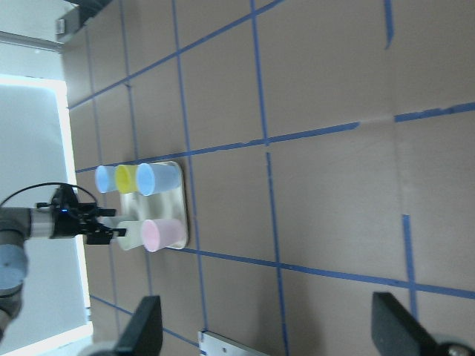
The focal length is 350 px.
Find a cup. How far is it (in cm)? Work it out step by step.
Location: (160, 233)
Edge pixels: (141, 235), (185, 235)
Size in pixels = 185 - 141 = 44 px
Real size ≈ 10.6 cm
Distance = focal length * real size / size in pixels = 350 * 10.6 / 44 = 84.3 cm
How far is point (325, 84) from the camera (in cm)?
55.9
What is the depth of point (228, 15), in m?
0.695
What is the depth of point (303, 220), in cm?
60.9
